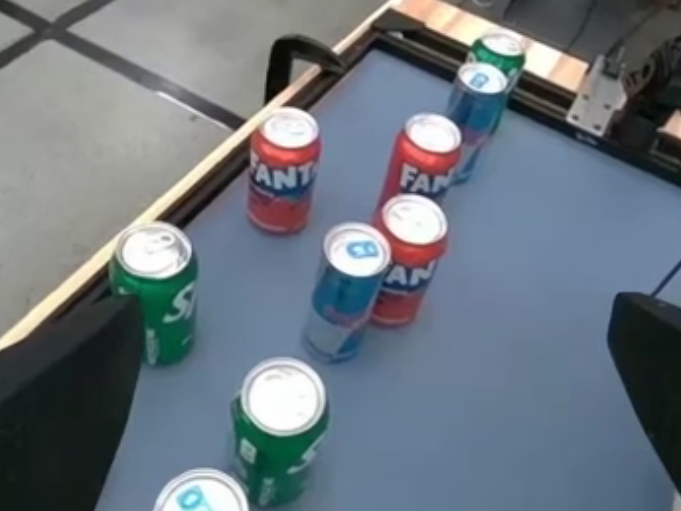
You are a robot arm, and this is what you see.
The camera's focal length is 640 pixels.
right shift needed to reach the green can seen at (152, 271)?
No.
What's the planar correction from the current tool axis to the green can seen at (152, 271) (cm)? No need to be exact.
The gripper should go 14 centimetres to the left and 15 centimetres down.
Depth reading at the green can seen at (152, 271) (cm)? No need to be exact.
Looks like 47 centimetres.
